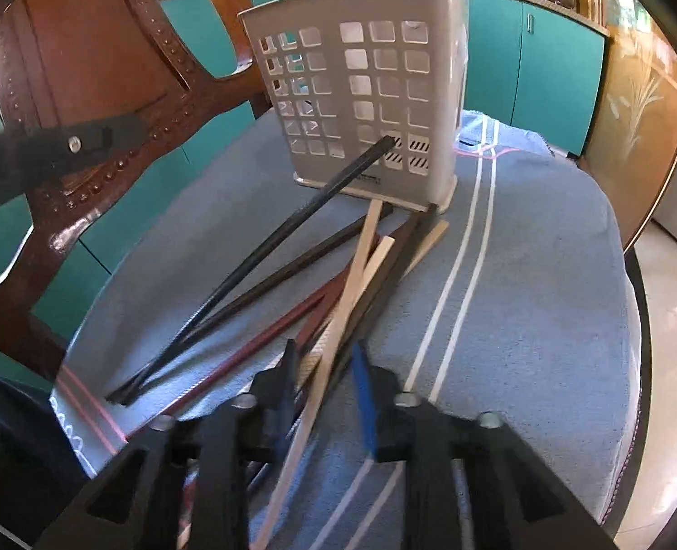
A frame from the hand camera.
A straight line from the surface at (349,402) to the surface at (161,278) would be 0.144 m long.
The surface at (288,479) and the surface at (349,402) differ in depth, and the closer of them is the surface at (288,479).
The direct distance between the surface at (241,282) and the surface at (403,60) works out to 0.156 m.
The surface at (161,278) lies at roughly 0.163 m from the camera.
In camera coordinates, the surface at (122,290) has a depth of 0.156 m.
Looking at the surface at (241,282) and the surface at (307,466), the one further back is the surface at (241,282).
